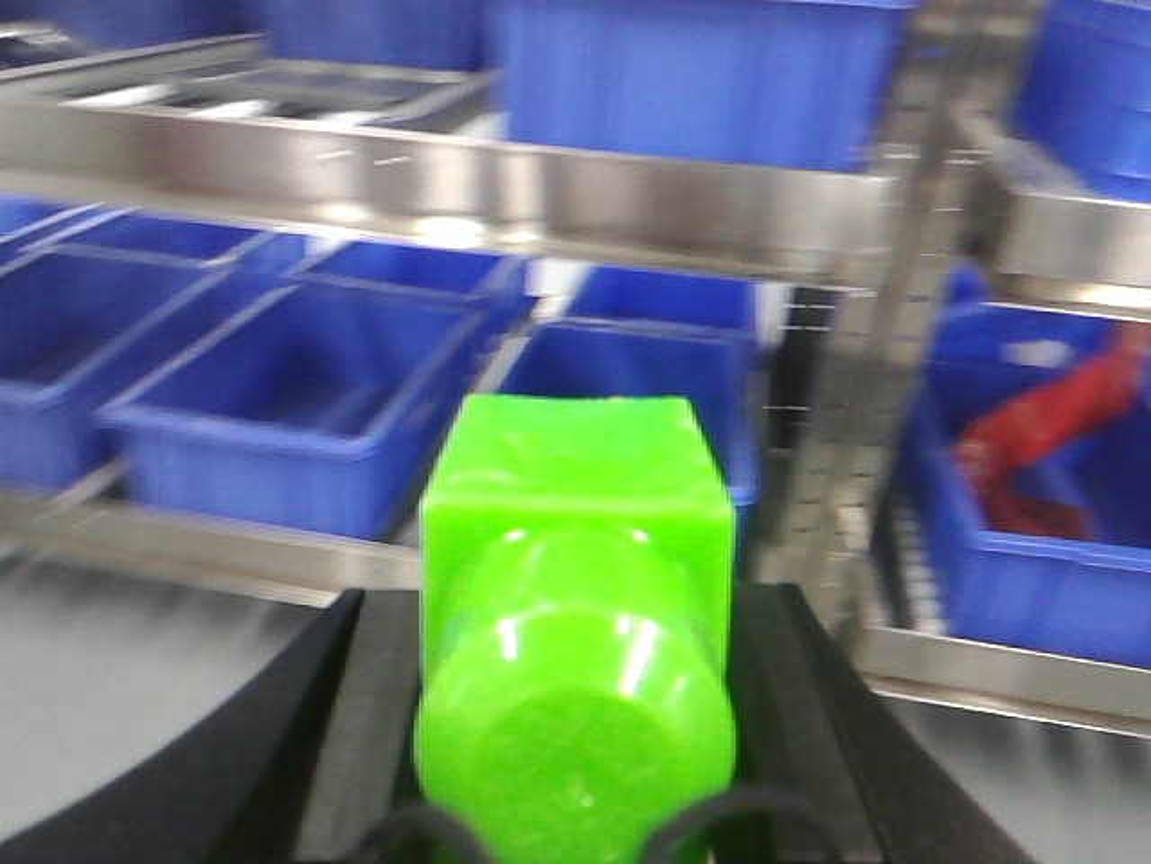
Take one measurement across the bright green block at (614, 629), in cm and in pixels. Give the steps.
Real span ≈ 3.6 cm
Edge pixels: (421, 629), (729, 629)
Apparent span = 729 − 421 = 308 px
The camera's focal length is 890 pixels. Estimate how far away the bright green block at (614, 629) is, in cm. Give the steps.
Depth = focal length × real span / apparent span = 890 × 3.6 / 308 = 10.4 cm
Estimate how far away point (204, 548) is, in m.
1.21
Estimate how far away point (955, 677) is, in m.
1.15
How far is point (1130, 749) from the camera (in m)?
1.38
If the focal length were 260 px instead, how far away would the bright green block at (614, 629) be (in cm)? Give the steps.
Depth = focal length × real span / apparent span = 260 × 3.6 / 308 = 3.0 cm
